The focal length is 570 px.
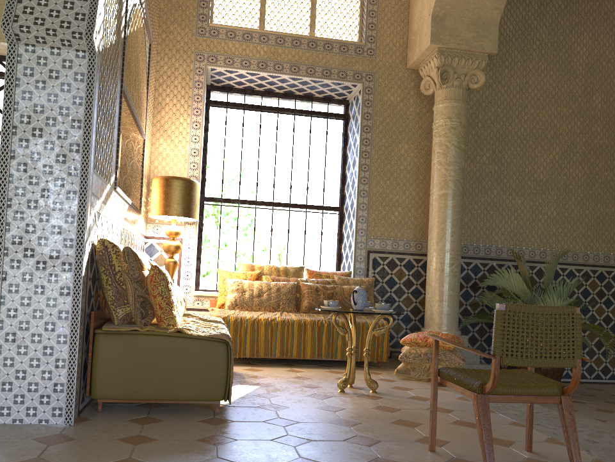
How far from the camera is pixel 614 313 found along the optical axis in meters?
11.1

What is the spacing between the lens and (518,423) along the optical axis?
18.1 feet

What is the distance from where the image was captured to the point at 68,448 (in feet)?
13.0

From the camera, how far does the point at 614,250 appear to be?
441 inches

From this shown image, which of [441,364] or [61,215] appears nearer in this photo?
[61,215]

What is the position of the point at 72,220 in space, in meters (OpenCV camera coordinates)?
(-1.94, -0.09, 4.69)

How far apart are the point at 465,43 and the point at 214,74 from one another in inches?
174

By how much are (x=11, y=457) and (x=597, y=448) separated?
4.60 metres

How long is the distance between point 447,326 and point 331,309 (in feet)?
11.8

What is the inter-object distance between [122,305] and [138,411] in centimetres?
99

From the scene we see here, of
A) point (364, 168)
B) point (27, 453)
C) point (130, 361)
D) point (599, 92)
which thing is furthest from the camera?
point (599, 92)

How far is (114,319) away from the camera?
5.25 meters

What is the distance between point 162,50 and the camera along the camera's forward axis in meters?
9.94

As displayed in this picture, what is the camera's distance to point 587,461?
4323 mm

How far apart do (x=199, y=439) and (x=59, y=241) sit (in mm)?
1973

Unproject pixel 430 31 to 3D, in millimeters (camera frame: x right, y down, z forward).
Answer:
(2042, -3310, 9669)

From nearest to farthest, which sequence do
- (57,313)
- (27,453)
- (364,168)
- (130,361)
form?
(27,453)
(57,313)
(130,361)
(364,168)

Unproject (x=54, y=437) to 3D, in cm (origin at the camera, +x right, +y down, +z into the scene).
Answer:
(-193, 157, 420)

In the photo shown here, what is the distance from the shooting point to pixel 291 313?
29.7 ft

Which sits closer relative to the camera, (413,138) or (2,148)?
(2,148)

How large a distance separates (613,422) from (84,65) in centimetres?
764

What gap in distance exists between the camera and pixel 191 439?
4.35 meters
